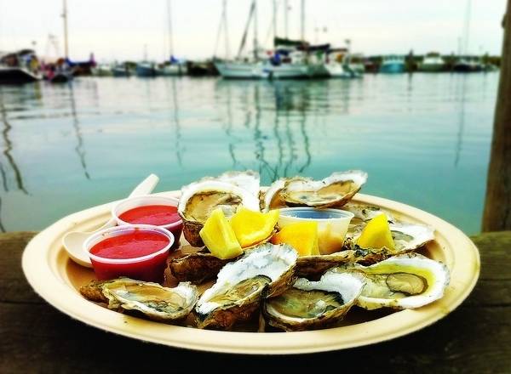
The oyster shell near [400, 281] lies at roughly 0.40 metres from the camera.
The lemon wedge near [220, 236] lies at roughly 0.41 metres from the camera.
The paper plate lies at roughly 0.34 metres from the camera.
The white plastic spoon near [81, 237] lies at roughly 0.47 metres from the camera.
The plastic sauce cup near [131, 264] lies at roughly 0.41 metres from the camera.
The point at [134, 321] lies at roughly 0.35 metres from the camera.
